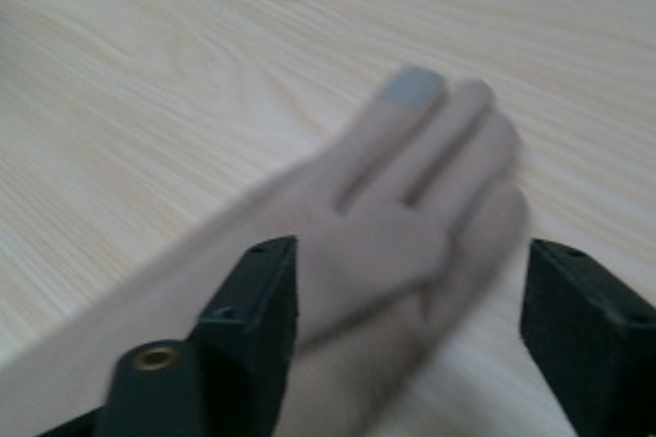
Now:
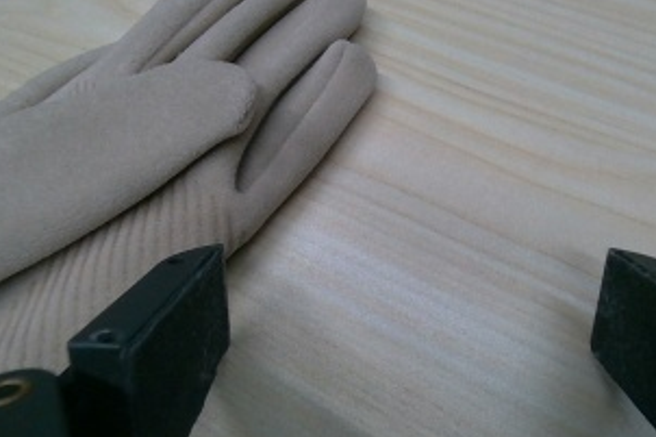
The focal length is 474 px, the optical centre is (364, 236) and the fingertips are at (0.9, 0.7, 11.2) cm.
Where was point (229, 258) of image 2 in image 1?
[412, 364]
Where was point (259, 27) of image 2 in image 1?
[435, 164]
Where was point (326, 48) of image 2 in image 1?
[489, 188]
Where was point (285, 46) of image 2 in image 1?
[456, 185]
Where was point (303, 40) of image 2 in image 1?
[470, 179]
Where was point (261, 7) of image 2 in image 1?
[438, 149]
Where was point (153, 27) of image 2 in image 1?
[348, 157]
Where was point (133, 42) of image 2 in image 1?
[332, 169]
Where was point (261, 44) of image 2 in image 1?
[437, 182]
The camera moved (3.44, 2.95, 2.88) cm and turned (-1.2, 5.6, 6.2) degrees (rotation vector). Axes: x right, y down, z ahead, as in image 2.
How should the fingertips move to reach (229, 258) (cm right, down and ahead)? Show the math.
In image 1: (412, 364)
Lens distortion: small
Without the rotation = (412, 364) rotated by (1.2, -5.6, -6.2) degrees = (378, 349)
Parallax in x = 378 - 229 = 149 px
Pixels from centre = 378 - 364 = 14 px
Depth = (focal length × move right - pixels from centre × move ahead) / parallax = (474 × 3.44 - 14 × 2.88) / 149 = (1630.56 - 40.32) / 149 = 1590.24 / 149 = 10.7 cm
Right of the camera = (x - centre x) × depth / focal length = (229 - 364) × 10.7 / 474 = -3.0 cm
Down from the camera = (y - centre y) × depth / focal length = (258 - 236) × 10.7 / 474 = 0.5 cm
Offset = (right, down, depth) - fingertips = (-3.0, 0.5, 10.7) - (0.9, 0.7, 11.2) = (-3.9, -0.2, -0.5) cm
Would closing now pinch that exact spot? maybe
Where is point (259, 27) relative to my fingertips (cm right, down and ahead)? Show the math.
In image 1: (435, 164)
Lens distortion: small
Without the rotation = (435, 164) rotated by (1.2, -5.6, -6.2) degrees = (380, 150)
Parallax in y = 150 - 27 = 123 px
Pixels from centre = 150 - 236 = -86 px
Depth = (focal length × move down - pixels from centre × move ahead) / parallax = (474 × 2.95 - (-86) × 2.88) / 123 = (1398.3 - (-247.68)) / 123 = 1645.98 / 123 = 13.4 cm
Right of the camera = (x - centre x) × depth / focal length = (259 - 364) × 13.4 / 474 = -3.0 cm
Down from the camera = (y - centre y) × depth / focal length = (27 - 236) × 13.4 / 474 = -5.9 cm
Offset = (right, down, depth) - fingertips = (-3.0, -5.9, 13.4) - (0.9, 0.7, 11.2) = (-3.9, -6.6, 2.2) cm
Would closing now pinch that exact spot? no
